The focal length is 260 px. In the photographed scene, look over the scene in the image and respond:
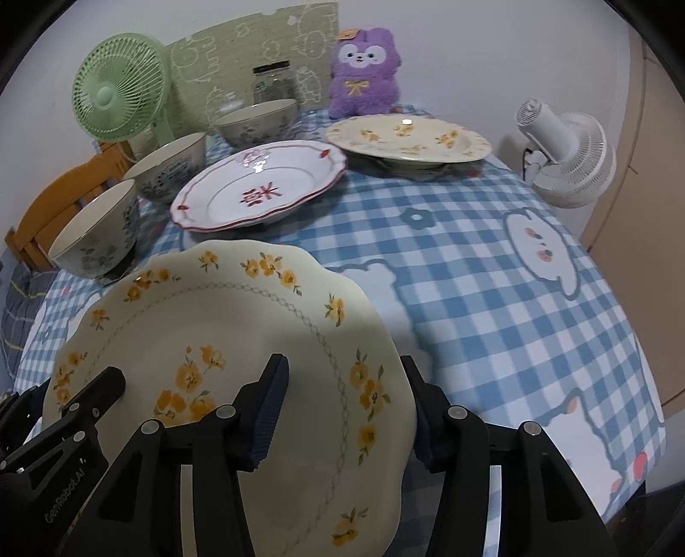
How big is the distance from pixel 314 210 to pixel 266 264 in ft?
0.320

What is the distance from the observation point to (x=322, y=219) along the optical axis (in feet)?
0.706

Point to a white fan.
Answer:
(570, 159)

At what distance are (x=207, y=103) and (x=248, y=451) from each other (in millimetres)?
655

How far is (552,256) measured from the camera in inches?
6.61

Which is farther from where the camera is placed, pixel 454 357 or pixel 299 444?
pixel 454 357

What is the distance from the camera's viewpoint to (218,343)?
13.6cm

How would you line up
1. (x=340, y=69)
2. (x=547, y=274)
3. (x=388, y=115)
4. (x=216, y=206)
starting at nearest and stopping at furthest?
(x=547, y=274), (x=216, y=206), (x=388, y=115), (x=340, y=69)

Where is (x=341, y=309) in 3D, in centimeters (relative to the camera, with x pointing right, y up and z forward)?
(0.1, -0.7, 12.2)

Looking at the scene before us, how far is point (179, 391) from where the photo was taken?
117 millimetres

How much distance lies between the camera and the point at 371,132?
1.043 ft

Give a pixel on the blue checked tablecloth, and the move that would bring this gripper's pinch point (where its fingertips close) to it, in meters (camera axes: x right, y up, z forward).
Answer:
(492,279), offset (0.104, 0.047, 0.031)

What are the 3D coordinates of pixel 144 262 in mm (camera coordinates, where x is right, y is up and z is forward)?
(-197, 33, 211)

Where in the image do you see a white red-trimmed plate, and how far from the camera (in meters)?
(257, 189), 0.254 meters

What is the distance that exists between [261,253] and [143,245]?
194 mm

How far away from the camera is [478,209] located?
211mm

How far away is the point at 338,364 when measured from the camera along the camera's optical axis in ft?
0.374

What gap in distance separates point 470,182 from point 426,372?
0.220 metres

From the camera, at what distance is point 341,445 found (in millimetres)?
92

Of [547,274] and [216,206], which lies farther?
[216,206]
